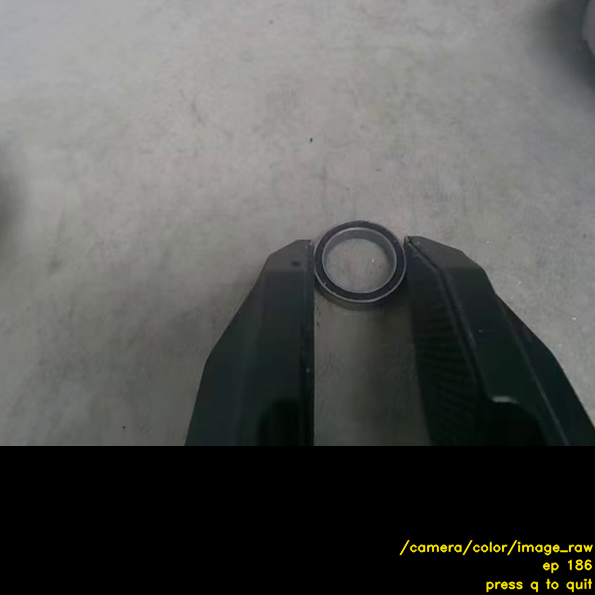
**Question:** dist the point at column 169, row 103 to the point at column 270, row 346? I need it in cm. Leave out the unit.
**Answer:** 9.8

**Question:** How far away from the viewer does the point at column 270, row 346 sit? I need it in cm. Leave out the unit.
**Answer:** 6.9

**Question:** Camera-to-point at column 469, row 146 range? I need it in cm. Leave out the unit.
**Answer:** 12.0

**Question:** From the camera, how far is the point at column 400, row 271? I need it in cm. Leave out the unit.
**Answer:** 10.1

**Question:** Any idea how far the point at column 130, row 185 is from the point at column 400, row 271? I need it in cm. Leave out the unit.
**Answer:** 7.4

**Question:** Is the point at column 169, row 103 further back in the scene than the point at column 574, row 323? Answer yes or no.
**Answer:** Yes

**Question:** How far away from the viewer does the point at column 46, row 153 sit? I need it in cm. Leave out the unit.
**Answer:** 13.4

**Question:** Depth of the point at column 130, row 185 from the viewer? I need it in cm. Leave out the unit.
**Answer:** 12.4

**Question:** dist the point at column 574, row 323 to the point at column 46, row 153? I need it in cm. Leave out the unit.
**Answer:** 14.0

